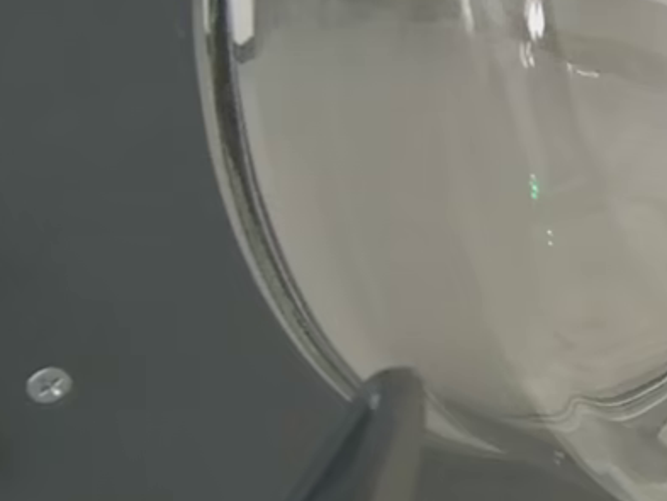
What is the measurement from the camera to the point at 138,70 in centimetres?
16.0

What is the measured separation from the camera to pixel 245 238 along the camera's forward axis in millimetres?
176

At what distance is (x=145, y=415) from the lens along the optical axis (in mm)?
192

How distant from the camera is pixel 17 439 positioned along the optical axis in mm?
193

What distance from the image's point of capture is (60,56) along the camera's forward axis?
0.521 ft

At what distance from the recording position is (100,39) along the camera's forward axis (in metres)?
0.158

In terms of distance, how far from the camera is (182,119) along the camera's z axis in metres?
0.164
